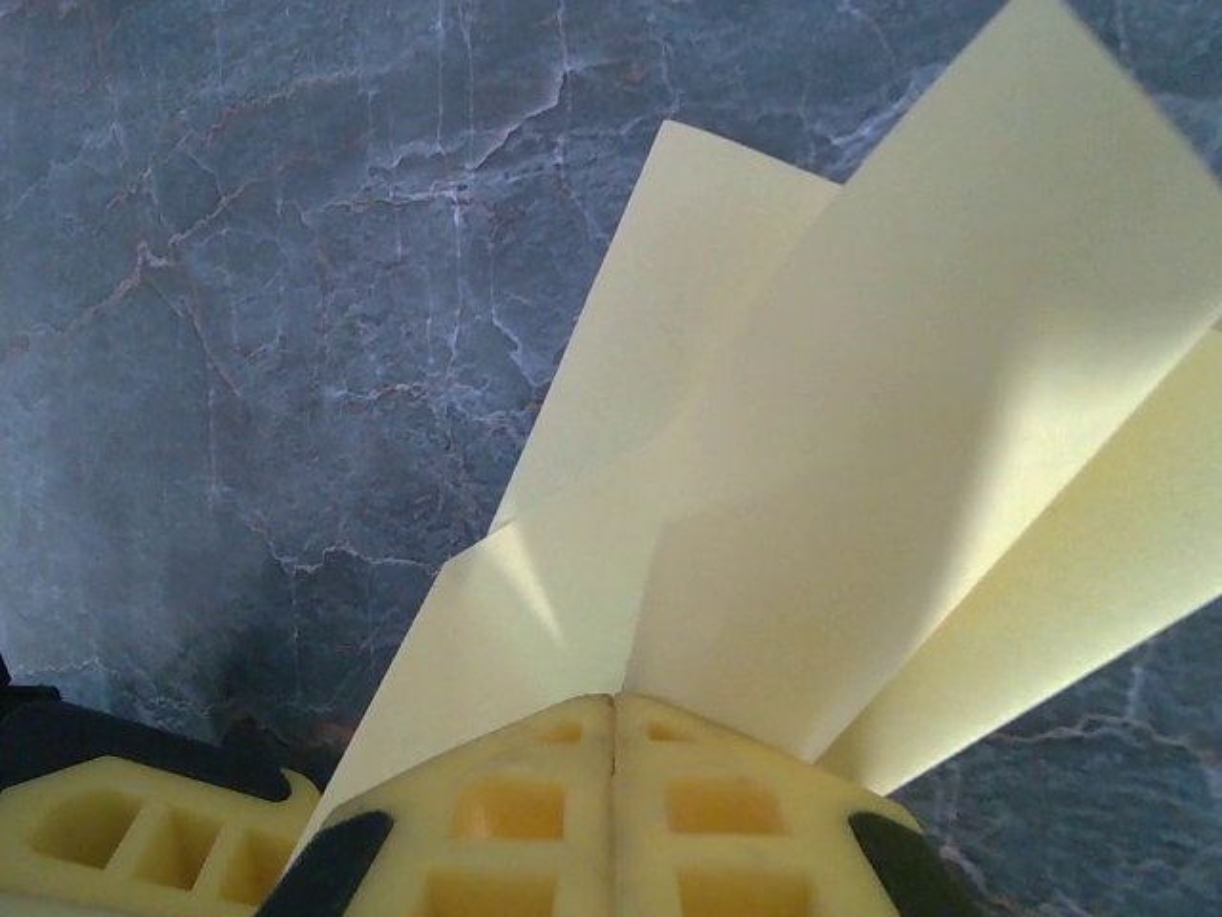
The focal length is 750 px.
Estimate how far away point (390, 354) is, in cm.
11.6
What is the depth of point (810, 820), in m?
0.063
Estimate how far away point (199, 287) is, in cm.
14.3
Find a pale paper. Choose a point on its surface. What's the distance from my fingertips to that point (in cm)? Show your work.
Where the fingertips would meet: pixel (621, 733), depth ≈ 9.3 cm
Pale paper: pixel (1121, 554), depth ≈ 6.6 cm
Forward = object depth − fingertip depth = 6.6 − 9.3 = -2.7 cm
Right of the fingertips ≈ 4.5 cm
Down from the fingertips ≈ -2.6 cm
Distance = √(forward² + right² + down²) = √((-2.7)² + 4.5² + (-2.6)²) = 5.9 cm
